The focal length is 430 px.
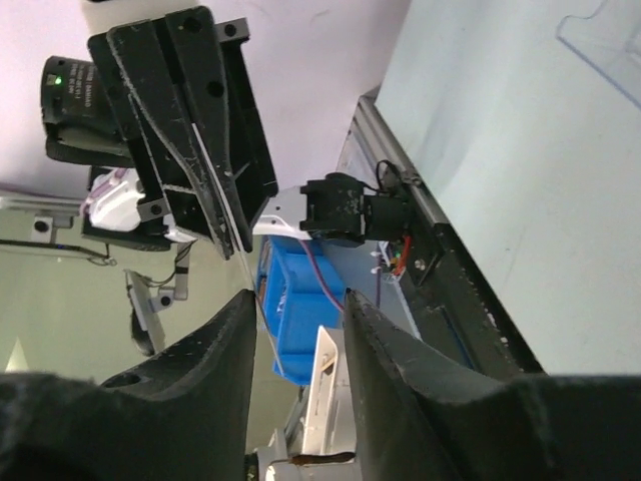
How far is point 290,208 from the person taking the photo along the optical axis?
1.787ft

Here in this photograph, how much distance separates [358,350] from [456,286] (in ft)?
1.421

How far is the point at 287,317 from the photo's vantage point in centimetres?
81.0

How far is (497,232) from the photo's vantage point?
444mm

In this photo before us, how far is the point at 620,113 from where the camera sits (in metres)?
0.327

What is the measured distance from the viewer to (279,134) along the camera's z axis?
2.756 ft

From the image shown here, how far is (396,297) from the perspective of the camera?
0.623 m

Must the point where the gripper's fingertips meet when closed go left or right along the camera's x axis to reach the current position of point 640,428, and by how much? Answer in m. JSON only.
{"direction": "right", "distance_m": 0.031}

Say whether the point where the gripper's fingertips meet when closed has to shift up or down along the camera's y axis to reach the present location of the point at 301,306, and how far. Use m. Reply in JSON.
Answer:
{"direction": "down", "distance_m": 0.104}

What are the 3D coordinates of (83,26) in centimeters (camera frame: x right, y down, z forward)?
(-35.6, -32.2, 62.8)

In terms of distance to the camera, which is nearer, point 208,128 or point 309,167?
point 208,128

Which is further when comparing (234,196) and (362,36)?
(362,36)

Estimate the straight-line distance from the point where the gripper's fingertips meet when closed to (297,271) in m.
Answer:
0.685

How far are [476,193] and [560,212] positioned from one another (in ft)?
0.377

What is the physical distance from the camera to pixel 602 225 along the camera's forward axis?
0.336 metres

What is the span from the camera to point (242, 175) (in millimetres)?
234

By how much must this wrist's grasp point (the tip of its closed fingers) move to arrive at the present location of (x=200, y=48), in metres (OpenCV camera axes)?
(-0.049, -0.108, 0.050)

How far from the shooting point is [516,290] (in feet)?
1.360

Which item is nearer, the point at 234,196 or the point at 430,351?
the point at 430,351

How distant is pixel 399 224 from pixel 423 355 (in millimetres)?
507

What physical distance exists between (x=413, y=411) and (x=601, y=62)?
1.304 feet

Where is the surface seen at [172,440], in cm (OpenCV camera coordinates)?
(-1.8, 2.5, 5.2)

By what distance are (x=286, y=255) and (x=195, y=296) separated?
0.951 ft

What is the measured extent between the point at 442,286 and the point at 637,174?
0.244m

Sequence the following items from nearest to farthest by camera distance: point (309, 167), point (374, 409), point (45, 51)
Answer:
point (374, 409) → point (45, 51) → point (309, 167)

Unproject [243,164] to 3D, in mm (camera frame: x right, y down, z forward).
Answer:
(-41, -41, 231)

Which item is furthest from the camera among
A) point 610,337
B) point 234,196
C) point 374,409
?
point 610,337
